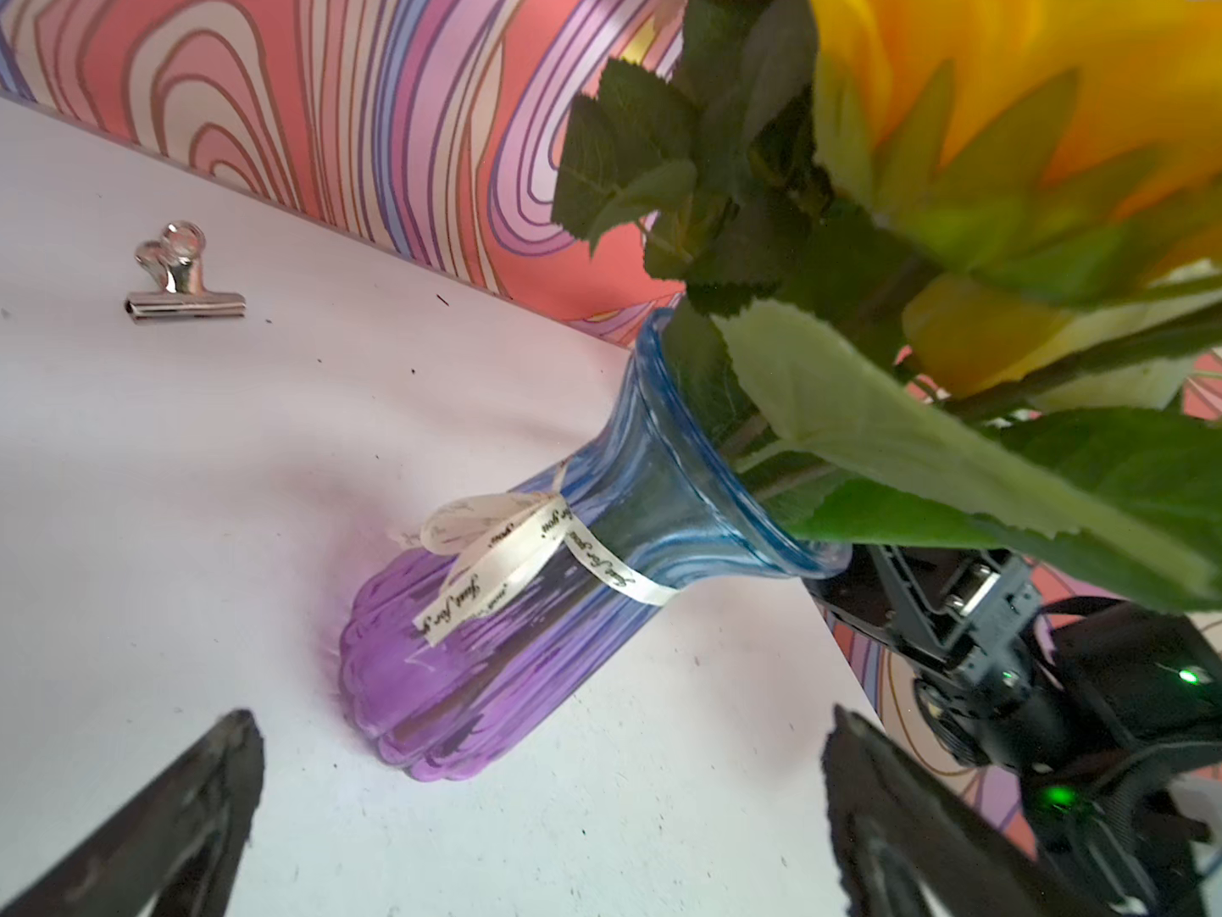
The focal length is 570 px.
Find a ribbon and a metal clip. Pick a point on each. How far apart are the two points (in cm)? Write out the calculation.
Ribbon: at (508, 532), depth ≈ 18.8 cm
Metal clip: at (169, 257), depth ≈ 33.6 cm
Gap in the image plane ≈ 24.2 cm
Depth gap = 33.6 − 18.8 = 14.8 cm
Distance = √(gap in the image plane² + depth gap²) = √(24.2² + 14.8²) = 28.4 cm
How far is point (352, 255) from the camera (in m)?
0.49
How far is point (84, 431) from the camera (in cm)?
26.9
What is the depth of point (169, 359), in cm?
32.0
